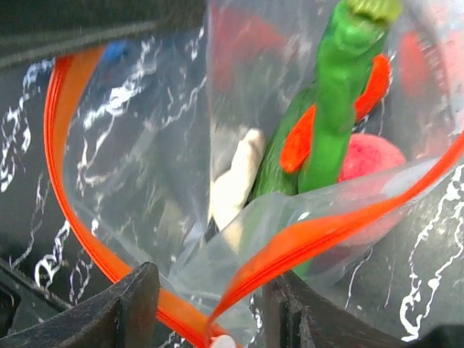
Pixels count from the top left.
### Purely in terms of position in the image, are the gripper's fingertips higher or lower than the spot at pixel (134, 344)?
higher

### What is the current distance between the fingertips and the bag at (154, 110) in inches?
11 inches

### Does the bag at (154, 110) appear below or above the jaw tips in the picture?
above

